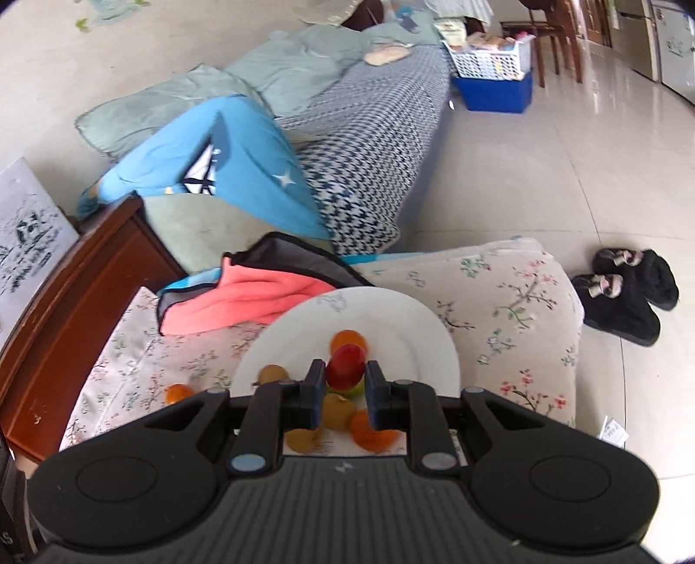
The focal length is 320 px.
In this picture, how far from the camera is the small red fruit at x=346, y=365? Measure in inches. Just the number.
5.5
How far from the camera would you say the spot at x=192, y=256 is? Measure in inches. Just the number.
20.8
Pick the farther one: the spot at x=495, y=300 or the spot at x=436, y=445.
spot at x=495, y=300
The spot at x=397, y=92 and the spot at x=102, y=293: which of them is farther from the lens?
spot at x=397, y=92
Looking at this photo, would you say the spot at x=107, y=393 is nearer to the camera than the spot at x=605, y=205? Reply YES or NO.
YES
Tell me how far it is between the small red fruit at x=346, y=365 and the spot at x=495, y=300. Measure in inches. Just the number.
7.4
Not the pixel distance, the real one: how far is the spot at x=192, y=256 from the spot at x=605, y=205? Measure in inches. Just the number.
41.1
Using depth, how far is the spot at x=436, y=445 from the spot at x=102, y=293? Measure in inches. Just the number.
21.3
